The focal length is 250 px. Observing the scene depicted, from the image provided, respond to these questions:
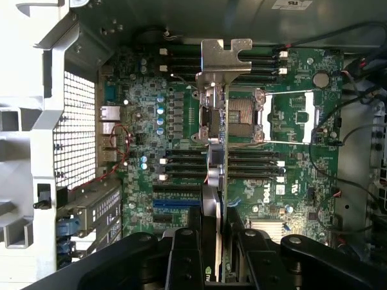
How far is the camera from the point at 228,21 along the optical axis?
0.828 ft

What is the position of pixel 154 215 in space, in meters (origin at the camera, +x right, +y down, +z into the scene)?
(-0.051, 0.093, 0.336)

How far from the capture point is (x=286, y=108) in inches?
12.69

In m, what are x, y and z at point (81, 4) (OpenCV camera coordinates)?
(-0.078, -0.099, 0.176)

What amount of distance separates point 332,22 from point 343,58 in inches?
3.63

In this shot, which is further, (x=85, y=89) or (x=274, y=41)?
(x=274, y=41)

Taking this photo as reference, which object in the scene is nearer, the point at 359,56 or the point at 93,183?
the point at 93,183

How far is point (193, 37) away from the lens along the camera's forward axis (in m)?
0.307

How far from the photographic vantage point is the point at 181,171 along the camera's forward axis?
1.082ft

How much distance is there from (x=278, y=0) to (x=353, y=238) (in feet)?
1.007

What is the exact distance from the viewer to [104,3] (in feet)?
0.680

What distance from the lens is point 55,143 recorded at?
0.196 m

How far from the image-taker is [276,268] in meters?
0.079

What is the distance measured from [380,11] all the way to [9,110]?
40.0cm

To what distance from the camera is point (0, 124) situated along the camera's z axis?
30.7 centimetres

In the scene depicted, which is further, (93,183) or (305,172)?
(305,172)

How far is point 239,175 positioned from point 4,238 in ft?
1.013
